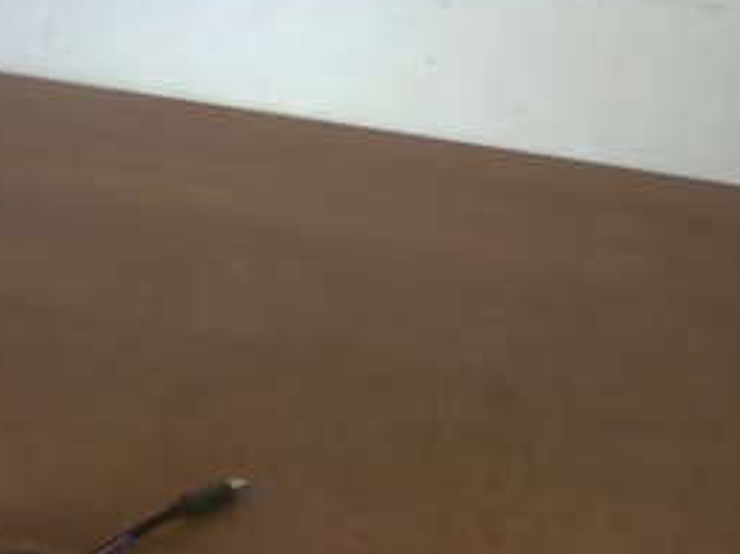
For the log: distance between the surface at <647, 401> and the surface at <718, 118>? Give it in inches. approx 10.5 in
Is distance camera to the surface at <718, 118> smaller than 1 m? yep
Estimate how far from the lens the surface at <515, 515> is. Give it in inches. 13.3 in, roughly.
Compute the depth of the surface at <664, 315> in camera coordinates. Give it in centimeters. Estimated at 45.8 cm.
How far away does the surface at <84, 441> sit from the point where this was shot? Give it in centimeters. Maybe 35.9 cm.
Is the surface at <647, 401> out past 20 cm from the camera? yep
